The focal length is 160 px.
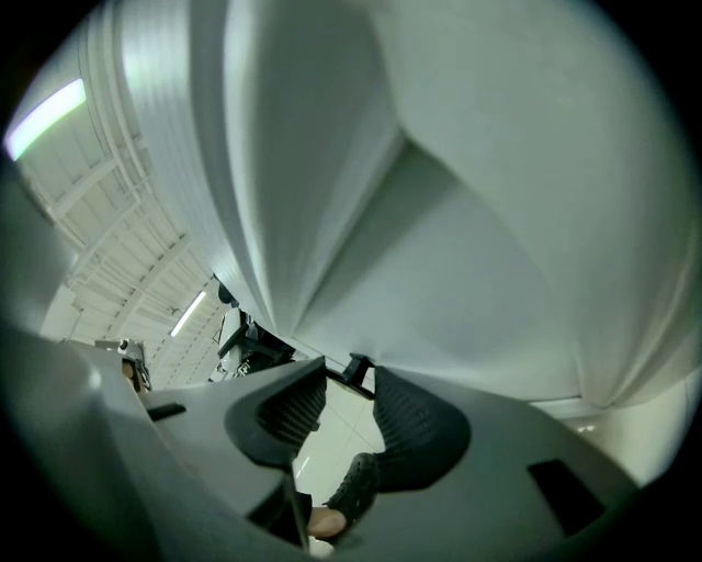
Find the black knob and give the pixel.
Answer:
(357, 369)

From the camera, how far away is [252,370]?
72.1 cm

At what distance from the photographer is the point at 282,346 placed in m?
0.85

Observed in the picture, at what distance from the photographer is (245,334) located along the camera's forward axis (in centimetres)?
77.0

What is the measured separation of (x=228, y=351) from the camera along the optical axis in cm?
69.3

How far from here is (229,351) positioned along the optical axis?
0.70 meters
